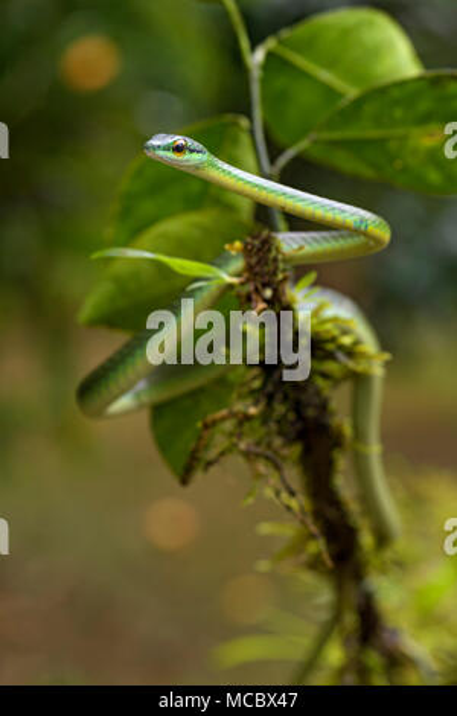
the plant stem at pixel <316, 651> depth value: 57.4 cm
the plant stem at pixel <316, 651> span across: 0.5 cm
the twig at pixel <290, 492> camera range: 45.3 cm
